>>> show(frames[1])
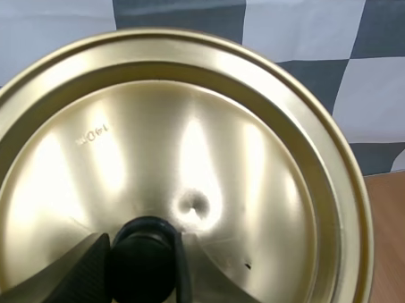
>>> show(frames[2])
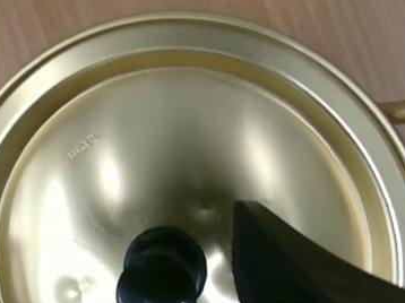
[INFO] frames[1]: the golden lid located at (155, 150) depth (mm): 152
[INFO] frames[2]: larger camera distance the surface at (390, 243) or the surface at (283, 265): surface at (390, 243)
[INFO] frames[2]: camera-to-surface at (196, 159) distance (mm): 155
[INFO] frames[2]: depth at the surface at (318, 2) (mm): 216
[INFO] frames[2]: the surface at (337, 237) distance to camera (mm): 162
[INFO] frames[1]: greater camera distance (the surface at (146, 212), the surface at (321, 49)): surface at (321, 49)
